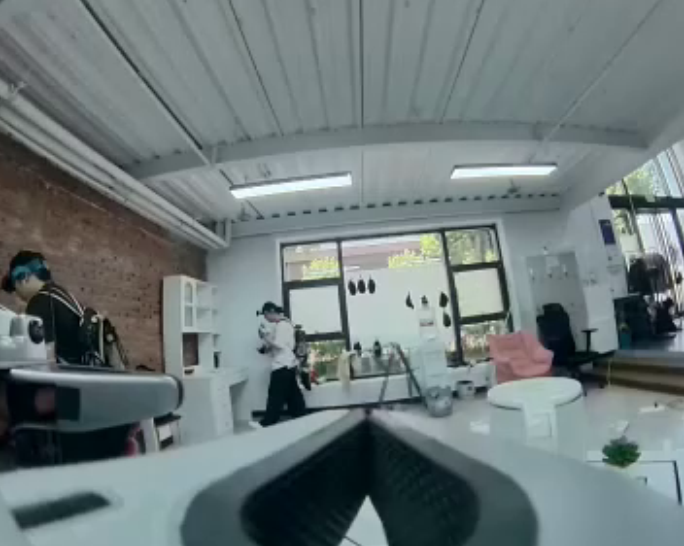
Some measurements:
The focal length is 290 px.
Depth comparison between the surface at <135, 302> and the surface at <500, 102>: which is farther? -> The surface at <135, 302>
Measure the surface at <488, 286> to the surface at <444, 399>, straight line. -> Approx. 2.05 meters
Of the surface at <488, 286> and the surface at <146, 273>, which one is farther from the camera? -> The surface at <488, 286>
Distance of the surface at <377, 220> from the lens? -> Approx. 4.33 meters
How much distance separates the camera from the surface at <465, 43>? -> Approx. 1.56 meters
